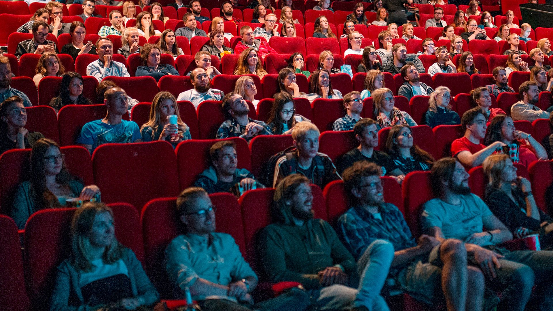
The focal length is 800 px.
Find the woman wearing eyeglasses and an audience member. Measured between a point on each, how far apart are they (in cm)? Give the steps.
Woman wearing eyeglasses: at (48, 183), depth ≈ 448.1 cm
Audience member: at (217, 273), depth ≈ 410.7 cm
Difference in the image plane ≈ 107.5 cm
Depth difference = 448.1 - 410.7 = 37.4 cm
Distance = sqrt(difference in the image plane^2 + depth difference^2) = sqrt(107.5^2 + 37.4^2) = 113.8 cm
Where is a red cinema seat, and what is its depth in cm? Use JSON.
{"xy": [58, 240], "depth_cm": 390.2}
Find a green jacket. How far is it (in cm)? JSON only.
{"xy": [301, 250], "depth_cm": 429.8}
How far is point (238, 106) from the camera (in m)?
5.707
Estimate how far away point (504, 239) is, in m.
4.705
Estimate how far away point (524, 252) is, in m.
4.570
